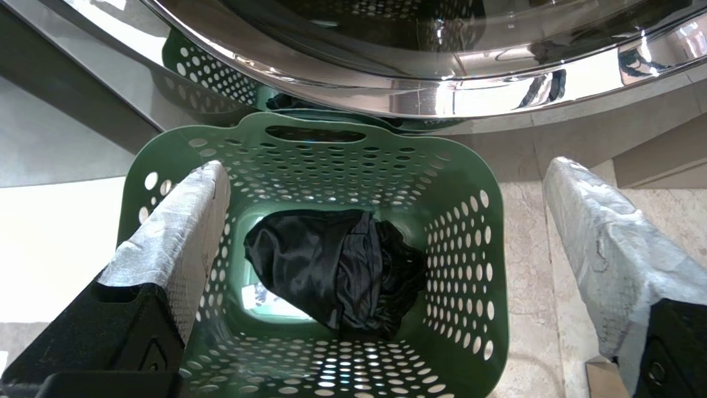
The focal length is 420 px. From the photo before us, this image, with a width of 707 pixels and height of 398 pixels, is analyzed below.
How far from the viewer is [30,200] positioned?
73.2 cm

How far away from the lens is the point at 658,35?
0.984 feet

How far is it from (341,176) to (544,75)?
28.8 centimetres

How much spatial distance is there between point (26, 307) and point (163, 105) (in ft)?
1.767

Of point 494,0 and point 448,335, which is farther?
point 448,335

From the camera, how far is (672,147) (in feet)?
1.881

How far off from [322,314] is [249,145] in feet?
0.956

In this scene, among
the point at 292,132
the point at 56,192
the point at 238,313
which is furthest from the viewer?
the point at 56,192

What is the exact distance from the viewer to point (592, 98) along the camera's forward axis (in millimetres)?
357

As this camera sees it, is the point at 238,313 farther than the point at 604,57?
Yes

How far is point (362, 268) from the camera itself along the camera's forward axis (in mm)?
606

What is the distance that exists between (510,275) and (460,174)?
0.981 ft

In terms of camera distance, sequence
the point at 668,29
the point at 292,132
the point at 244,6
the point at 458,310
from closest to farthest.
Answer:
1. the point at 244,6
2. the point at 668,29
3. the point at 292,132
4. the point at 458,310

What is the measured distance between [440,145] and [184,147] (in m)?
0.277

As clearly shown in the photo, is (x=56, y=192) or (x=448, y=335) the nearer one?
(x=448, y=335)

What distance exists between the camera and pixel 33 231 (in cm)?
72.4

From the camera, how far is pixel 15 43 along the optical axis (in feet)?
1.165

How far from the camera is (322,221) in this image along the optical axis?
637 mm

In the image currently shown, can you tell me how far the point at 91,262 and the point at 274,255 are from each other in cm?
33.9

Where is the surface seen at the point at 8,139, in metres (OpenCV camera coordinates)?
(-0.420, -0.072, 0.506)

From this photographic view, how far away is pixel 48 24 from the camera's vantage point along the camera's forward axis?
28.5 cm

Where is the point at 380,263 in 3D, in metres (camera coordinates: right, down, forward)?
(0.037, 0.092, 0.612)

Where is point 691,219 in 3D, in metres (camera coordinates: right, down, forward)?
(0.572, 0.034, 0.710)
